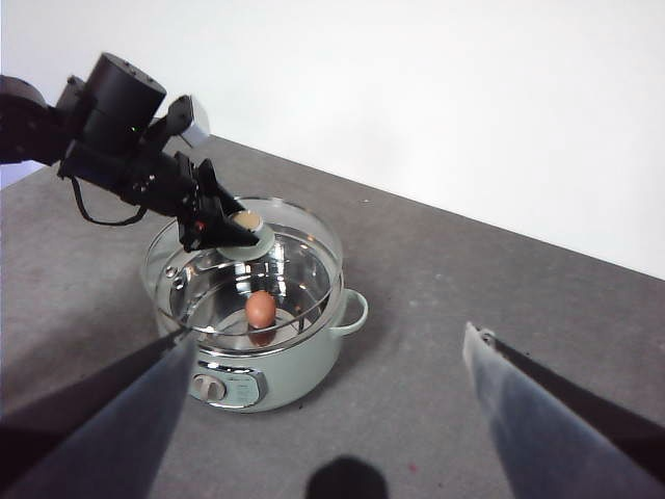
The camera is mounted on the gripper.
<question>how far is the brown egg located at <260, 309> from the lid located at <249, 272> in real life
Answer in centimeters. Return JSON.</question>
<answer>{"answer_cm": 8.3}</answer>
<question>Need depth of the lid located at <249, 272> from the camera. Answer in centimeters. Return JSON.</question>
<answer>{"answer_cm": 68.5}</answer>
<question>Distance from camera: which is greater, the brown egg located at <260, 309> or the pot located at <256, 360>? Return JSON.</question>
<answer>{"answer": "brown egg"}</answer>
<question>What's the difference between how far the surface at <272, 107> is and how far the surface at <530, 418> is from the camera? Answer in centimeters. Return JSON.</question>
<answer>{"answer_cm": 90.4}</answer>
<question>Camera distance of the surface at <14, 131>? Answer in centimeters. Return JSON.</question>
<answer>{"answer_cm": 39.4}</answer>
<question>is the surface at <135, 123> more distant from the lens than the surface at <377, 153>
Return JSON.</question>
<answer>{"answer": false}</answer>
